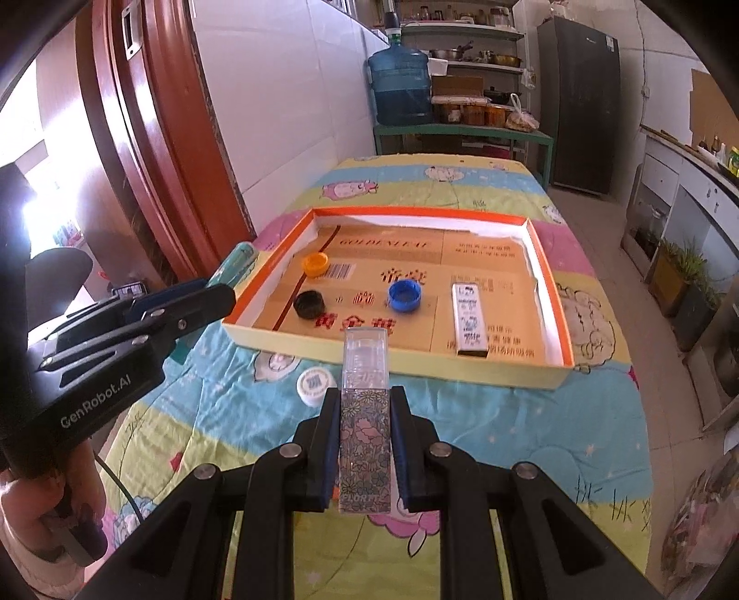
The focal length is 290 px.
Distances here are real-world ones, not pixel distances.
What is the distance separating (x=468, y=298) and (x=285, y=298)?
0.618ft

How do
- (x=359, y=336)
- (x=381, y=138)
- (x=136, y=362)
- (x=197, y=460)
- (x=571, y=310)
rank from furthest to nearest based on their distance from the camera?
(x=381, y=138), (x=571, y=310), (x=197, y=460), (x=359, y=336), (x=136, y=362)

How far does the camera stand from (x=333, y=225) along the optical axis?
39.4 centimetres

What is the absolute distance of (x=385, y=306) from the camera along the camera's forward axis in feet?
0.888

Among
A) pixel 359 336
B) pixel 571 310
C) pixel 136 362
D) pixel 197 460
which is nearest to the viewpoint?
pixel 136 362

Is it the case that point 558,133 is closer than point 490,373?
No

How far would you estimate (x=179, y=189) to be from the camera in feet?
0.933

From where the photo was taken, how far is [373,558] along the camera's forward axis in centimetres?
12.9

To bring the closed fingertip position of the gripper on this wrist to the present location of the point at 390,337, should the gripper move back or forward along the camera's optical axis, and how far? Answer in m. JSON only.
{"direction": "forward", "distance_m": 0.117}

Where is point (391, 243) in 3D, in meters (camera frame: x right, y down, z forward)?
(0.031, -0.099, 0.346)

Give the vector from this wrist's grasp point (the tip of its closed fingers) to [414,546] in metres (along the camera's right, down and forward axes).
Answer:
(0.028, 0.101, 0.003)

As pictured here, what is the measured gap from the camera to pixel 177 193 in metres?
0.292

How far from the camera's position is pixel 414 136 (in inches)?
65.79

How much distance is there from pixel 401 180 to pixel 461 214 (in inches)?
9.49

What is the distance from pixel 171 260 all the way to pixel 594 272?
640mm

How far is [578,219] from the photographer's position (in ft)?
4.379

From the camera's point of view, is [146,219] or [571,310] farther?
[146,219]

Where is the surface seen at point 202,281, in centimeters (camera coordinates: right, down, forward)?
(-10.1, -2.5, 15.2)

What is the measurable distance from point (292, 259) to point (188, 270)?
0.666 feet

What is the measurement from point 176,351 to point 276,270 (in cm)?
20.3

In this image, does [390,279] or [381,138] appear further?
[381,138]

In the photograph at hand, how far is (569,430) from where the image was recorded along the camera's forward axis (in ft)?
0.531

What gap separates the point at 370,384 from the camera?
118 mm

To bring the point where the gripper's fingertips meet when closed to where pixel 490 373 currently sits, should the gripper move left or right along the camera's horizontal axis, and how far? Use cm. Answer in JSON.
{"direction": "right", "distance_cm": 8.8}

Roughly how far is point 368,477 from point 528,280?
264mm

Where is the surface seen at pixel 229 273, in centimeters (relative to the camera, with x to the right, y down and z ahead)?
(-8.0, -2.8, 15.0)

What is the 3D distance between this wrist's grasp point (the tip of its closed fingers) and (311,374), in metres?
0.099
